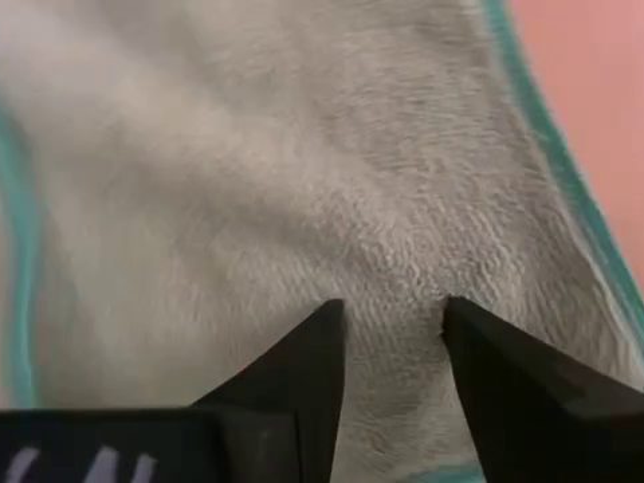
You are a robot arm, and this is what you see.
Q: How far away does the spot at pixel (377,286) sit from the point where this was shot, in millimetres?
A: 103
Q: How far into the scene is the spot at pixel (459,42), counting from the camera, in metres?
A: 0.100
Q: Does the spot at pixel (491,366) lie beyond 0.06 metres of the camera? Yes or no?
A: Yes
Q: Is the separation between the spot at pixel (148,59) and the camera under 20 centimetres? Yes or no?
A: Yes
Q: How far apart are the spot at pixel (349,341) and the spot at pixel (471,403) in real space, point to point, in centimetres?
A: 3.2
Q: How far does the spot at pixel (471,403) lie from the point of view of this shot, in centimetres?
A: 8.6
